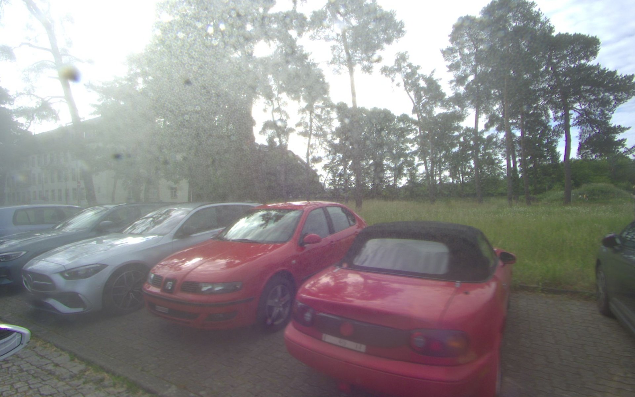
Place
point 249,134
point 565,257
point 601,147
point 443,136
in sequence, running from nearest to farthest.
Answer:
1. point 565,257
2. point 249,134
3. point 601,147
4. point 443,136

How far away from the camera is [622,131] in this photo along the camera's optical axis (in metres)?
34.7

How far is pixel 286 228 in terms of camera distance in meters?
5.72

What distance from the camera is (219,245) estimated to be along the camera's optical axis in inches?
167

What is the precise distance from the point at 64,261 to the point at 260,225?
280 centimetres

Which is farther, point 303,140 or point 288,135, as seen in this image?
point 303,140

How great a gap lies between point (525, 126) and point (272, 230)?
45.6 m

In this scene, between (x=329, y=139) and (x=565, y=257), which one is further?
(x=329, y=139)

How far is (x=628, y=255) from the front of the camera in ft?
10.7

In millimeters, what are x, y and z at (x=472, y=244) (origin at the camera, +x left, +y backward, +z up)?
(-1343, -2827, -334)

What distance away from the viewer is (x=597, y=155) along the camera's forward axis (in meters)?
36.1

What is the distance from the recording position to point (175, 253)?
4288 millimetres

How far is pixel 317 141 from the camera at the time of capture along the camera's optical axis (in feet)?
191

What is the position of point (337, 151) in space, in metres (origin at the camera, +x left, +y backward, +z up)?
(-3.56, -59.19, 9.31)

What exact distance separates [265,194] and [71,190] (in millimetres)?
62318

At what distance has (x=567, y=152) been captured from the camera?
36671 millimetres

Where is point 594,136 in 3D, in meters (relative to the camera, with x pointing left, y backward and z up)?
(-29.65, -34.85, 6.98)

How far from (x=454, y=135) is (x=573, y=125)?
15.4m

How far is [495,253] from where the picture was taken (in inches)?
139

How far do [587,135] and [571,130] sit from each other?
282 centimetres

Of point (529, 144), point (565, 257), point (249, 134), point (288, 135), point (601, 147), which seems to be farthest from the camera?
point (529, 144)

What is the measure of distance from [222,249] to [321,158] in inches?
2201

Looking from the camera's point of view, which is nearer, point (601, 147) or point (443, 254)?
point (443, 254)
